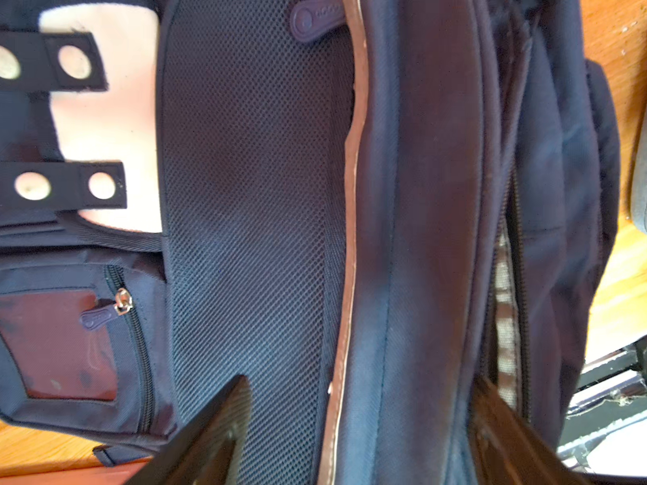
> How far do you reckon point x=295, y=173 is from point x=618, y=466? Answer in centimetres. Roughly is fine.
about 55 cm
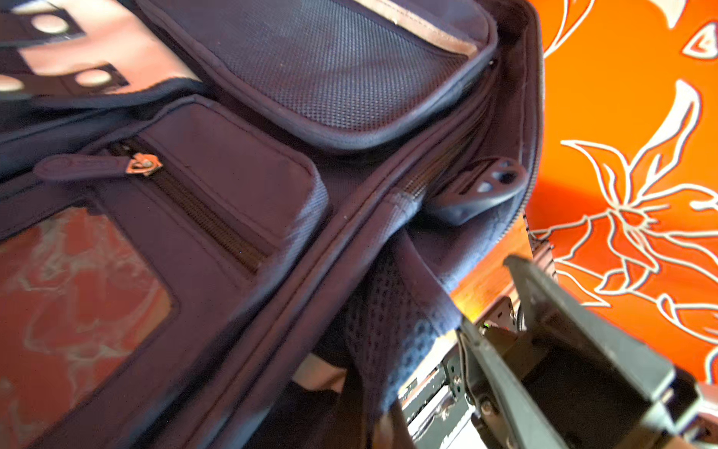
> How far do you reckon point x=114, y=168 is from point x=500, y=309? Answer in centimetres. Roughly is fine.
about 55 cm
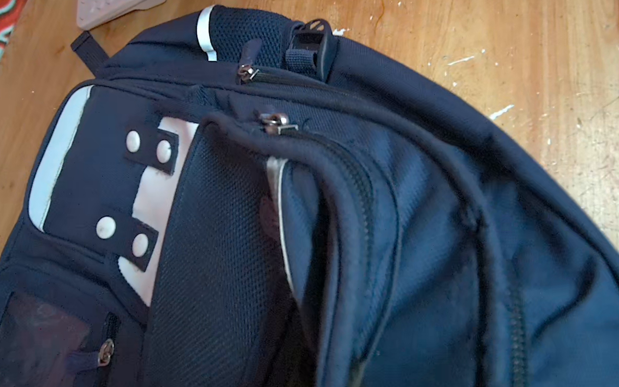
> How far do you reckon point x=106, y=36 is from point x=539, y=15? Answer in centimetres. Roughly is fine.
about 43 cm
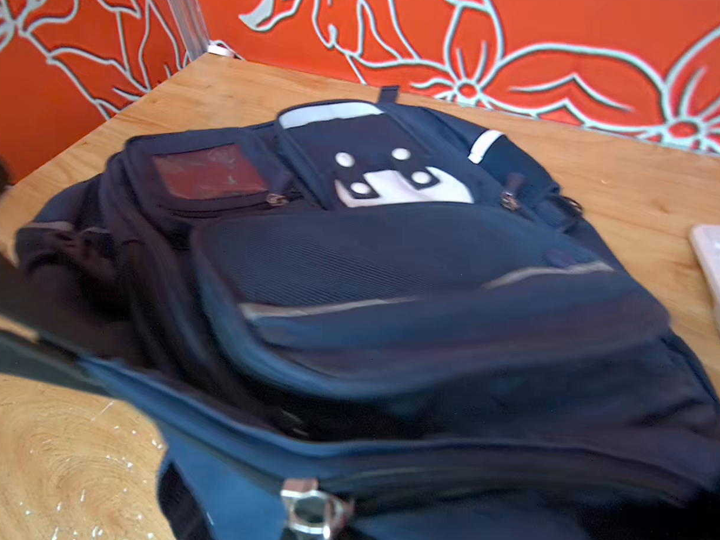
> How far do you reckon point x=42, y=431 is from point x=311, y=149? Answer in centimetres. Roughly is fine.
about 31 cm
